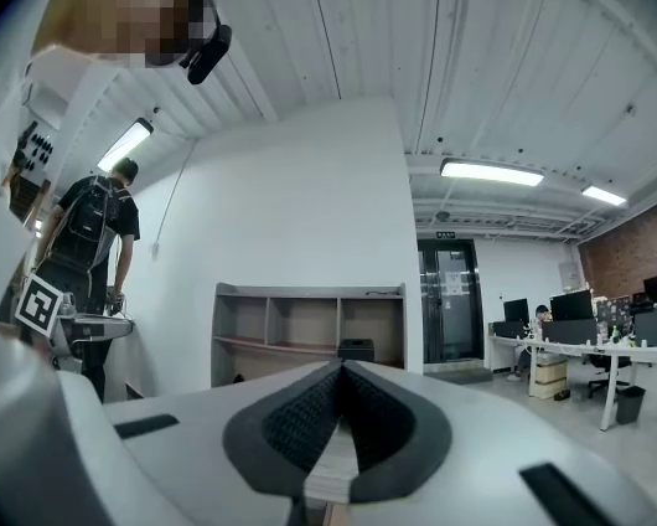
Looking at the hutch at pixel 305,326 and the spot at pixel 441,206, the camera sits closer to the hutch at pixel 305,326.
Looking at the spot at pixel 189,323 and the spot at pixel 430,364, the camera sits closer to the spot at pixel 189,323.
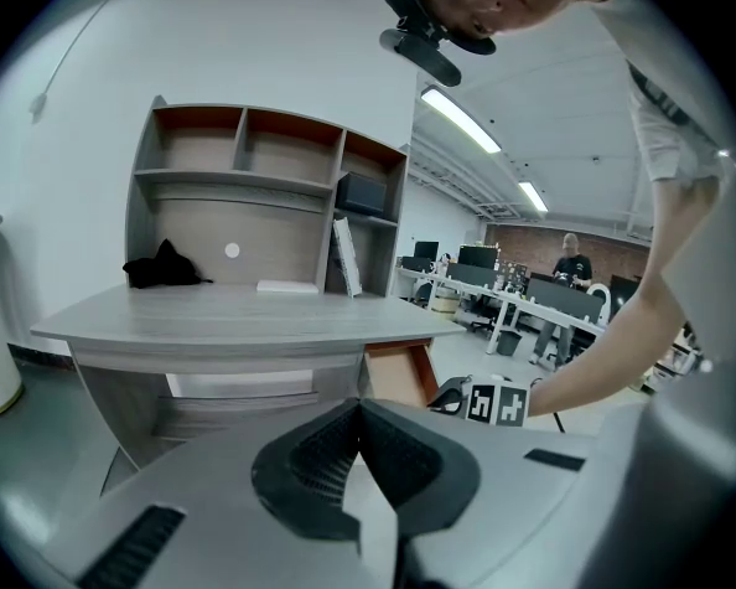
Looking at the desk at pixel 244,316 and the spot at pixel 231,360, the camera sits closer to the spot at pixel 231,360.
Looking at the spot at pixel 408,269 and the spot at pixel 381,459, the camera sits closer to the spot at pixel 381,459.
